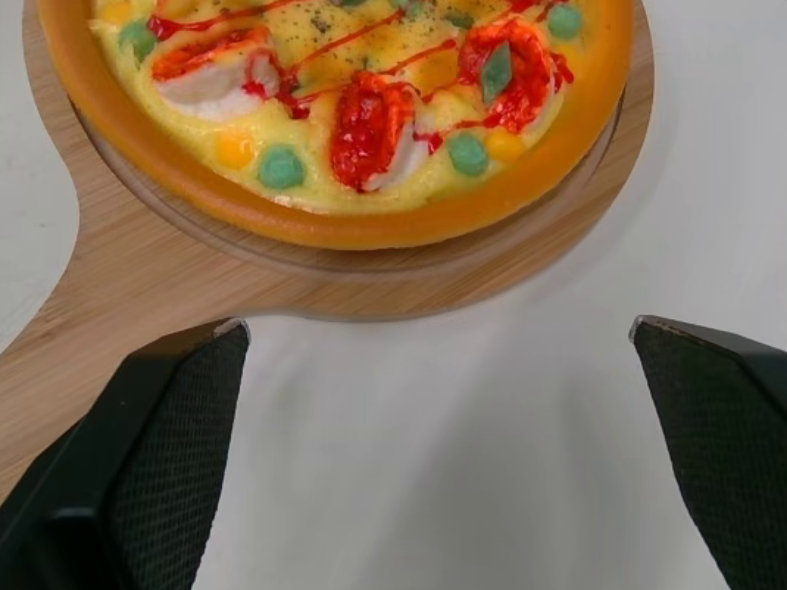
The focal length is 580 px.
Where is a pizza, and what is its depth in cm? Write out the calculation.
Pixel: (367, 68)
Edges: (114, 69), (599, 69)
Span in the image = 599 - 114 = 485 px
Physical span ~ 12.9 cm
Depth = focal length * physical span / span in the image = 580 * 12.9 / 485 = 15.4 cm
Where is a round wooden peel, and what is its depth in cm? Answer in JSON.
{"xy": [155, 269], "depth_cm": 14.7}
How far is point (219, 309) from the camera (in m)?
0.14
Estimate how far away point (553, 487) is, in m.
0.15
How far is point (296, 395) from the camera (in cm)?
15.2
